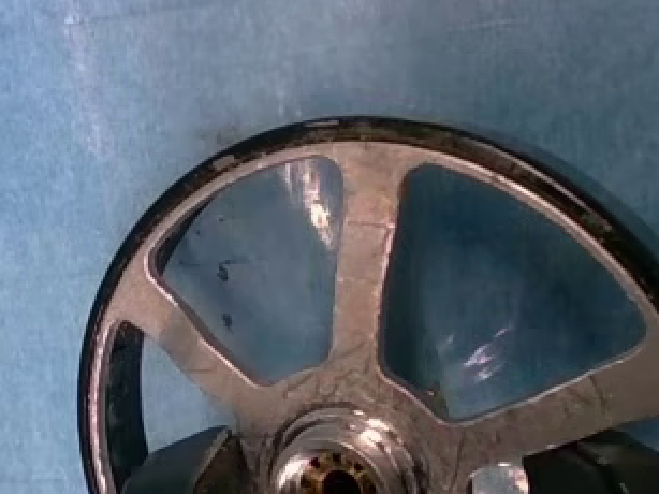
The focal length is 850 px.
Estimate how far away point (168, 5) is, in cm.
10.7
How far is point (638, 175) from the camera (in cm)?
9.9
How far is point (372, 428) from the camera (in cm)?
9.9
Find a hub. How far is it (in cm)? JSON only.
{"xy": [342, 473], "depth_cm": 10.2}
